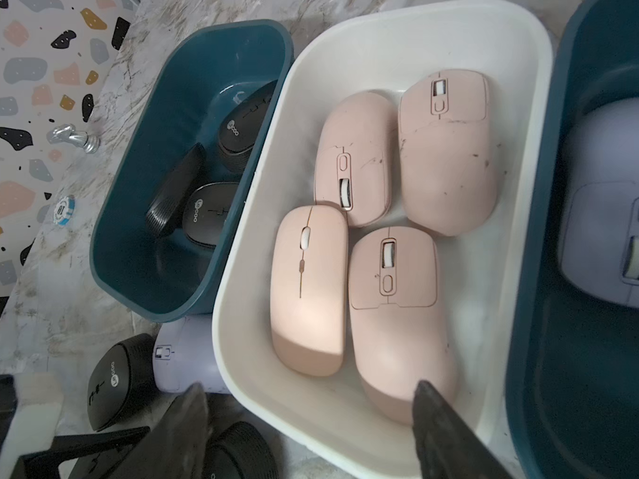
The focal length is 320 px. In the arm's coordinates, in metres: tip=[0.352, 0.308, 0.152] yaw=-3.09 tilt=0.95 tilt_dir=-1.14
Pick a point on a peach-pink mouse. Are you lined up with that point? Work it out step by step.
Peach-pink mouse: pixel (312, 236)
Going straight down, the gripper lands at: (394, 383)
Gap right in the picture: about -0.046 m
Gap up in the picture: about 0.085 m
Picture right, in the arm's axes = (cos(yaw), sin(yaw)) = (cos(-3.09), sin(-3.09)) = (-0.999, -0.052)
Picture up, in the arm's axes = (-sin(yaw), cos(yaw)) = (0.052, -0.999)
Move = gap right * picture right + gap up * picture up = -0.046 * (-0.999, -0.052) + 0.085 * (0.052, -0.999) = (0.050, -0.083) m
New position = tip + move = (0.352, 0.308) + (0.050, -0.083) = (0.402, 0.225) m
Distance to move = sqrt(0.050^2 + (-0.083)^2) = 0.097 m
Lined up (within 0.02 m)? 0.097 >= 0.02, so no
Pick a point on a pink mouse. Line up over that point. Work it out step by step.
Pink mouse: pixel (397, 314)
Going straight down, the gripper lands at: (394, 383)
Gap right in the picture: about 0.007 m
Gap up in the picture: about 0.034 m
Picture right, in the arm's axes = (cos(yaw), sin(yaw)) = (cos(-3.09), sin(-3.09)) = (-0.999, -0.052)
Picture up, in the arm's axes = (-sin(yaw), cos(yaw)) = (0.052, -0.999)
Move = gap right * picture right + gap up * picture up = 0.007 * (-0.999, -0.052) + 0.034 * (0.052, -0.999) = (-0.005, -0.034) m
New position = tip + move = (0.352, 0.308) + (-0.005, -0.034) = (0.347, 0.274) m
Distance to move = sqrt((-0.005)^2 + (-0.034)^2) = 0.034 m
Already lined up (within 0.02 m)? 0.034 >= 0.02, so no
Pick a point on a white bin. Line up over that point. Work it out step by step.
White bin: pixel (378, 51)
Going straight down, the gripper lands at: (394, 383)
Gap right in the picture: about 0.013 m (measured parallel to the ground, though from here the point appears left of the landing spot)
Gap up in the picture: about 0.208 m
Picture right, in the arm's axes = (cos(yaw), sin(yaw)) = (cos(-3.09), sin(-3.09)) = (-0.999, -0.052)
Picture up, in the arm's axes = (-sin(yaw), cos(yaw)) = (0.052, -0.999)
Move = gap right * picture right + gap up * picture up = 0.013 * (-0.999, -0.052) + 0.208 * (0.052, -0.999) = (-0.002, -0.208) m
New position = tip + move = (0.352, 0.308) + (-0.002, -0.208) = (0.350, 0.100) m
Distance to move = sqrt((-0.002)^2 + (-0.208)^2) = 0.208 m
Already lined up (within 0.02 m)? 0.208 >= 0.02, so no
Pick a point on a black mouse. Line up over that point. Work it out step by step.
Black mouse: pixel (209, 202)
Going straight down, the gripper lands at: (394, 383)
Gap right in the picture: about -0.151 m
Gap up in the picture: about 0.132 m
Picture right, in the arm's axes = (cos(yaw), sin(yaw)) = (cos(-3.09), sin(-3.09)) = (-0.999, -0.052)
Picture up, in the arm's axes = (-sin(yaw), cos(yaw)) = (0.052, -0.999)
Move = gap right * picture right + gap up * picture up = -0.151 * (-0.999, -0.052) + 0.132 * (0.052, -0.999) = (0.158, -0.124) m
New position = tip + move = (0.352, 0.308) + (0.158, -0.124) = (0.510, 0.184) m
Distance to move = sqrt(0.158^2 + (-0.124)^2) = 0.201 m
Already lined up (within 0.02 m)? 0.201 >= 0.02, so no
